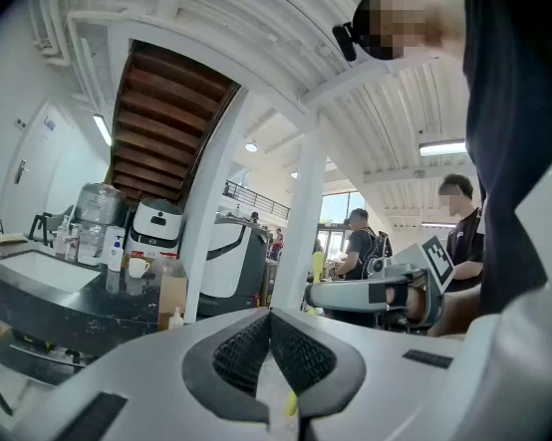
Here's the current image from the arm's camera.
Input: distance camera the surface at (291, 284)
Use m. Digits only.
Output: 1.32
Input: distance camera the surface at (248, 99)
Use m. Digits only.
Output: 1.31
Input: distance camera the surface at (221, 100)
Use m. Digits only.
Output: 1.48
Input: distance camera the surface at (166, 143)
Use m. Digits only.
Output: 1.72
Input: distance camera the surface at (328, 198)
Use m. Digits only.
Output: 7.31
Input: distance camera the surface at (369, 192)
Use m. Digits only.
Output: 3.00
